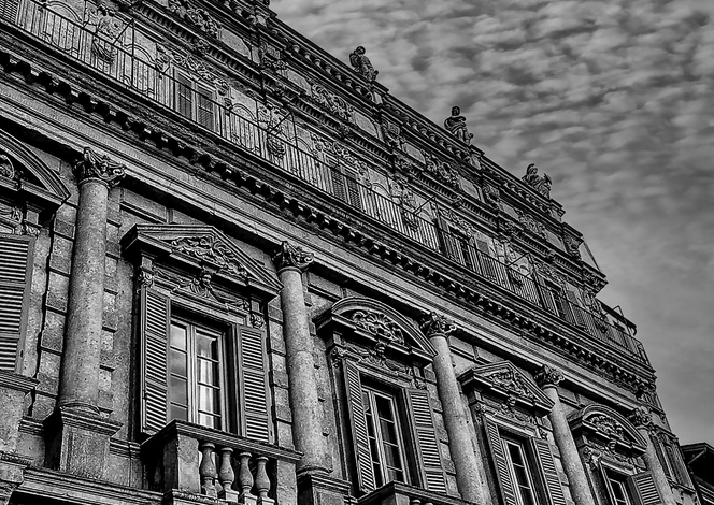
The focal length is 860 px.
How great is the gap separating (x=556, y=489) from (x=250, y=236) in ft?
23.8

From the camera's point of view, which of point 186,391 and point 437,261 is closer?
point 186,391

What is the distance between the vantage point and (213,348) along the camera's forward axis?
1165cm

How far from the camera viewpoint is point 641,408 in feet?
64.0

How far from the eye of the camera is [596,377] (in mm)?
18996

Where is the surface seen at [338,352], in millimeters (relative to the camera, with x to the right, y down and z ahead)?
(-289, 1528, 13107)

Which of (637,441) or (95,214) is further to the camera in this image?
(637,441)

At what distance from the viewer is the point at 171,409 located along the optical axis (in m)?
10.5

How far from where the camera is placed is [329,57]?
20064mm

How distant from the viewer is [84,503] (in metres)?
8.35

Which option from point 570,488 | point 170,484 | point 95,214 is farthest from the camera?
point 570,488

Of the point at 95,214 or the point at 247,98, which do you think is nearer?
the point at 95,214

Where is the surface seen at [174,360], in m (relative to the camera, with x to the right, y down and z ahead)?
(-2.32, 1.37, 10.94)

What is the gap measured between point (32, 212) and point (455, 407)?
7434 millimetres

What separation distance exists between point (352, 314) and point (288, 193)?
2.19 m

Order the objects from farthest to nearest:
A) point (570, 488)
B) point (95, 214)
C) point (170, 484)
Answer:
point (570, 488), point (95, 214), point (170, 484)

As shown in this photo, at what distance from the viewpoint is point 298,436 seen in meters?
11.4

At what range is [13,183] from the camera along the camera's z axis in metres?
10.4

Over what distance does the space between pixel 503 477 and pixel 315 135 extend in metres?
7.54

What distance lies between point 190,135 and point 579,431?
9751 mm

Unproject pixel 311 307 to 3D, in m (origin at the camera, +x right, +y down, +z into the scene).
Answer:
(-0.71, 0.86, 13.40)

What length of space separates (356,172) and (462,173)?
532 cm

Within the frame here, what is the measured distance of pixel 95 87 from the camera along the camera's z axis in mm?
11908
